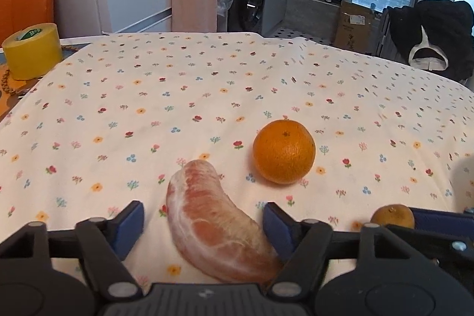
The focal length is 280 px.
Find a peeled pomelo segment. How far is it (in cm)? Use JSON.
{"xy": [215, 235], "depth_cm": 13.3}
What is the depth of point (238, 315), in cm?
5.0
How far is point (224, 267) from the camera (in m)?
0.126
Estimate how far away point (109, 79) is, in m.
0.283
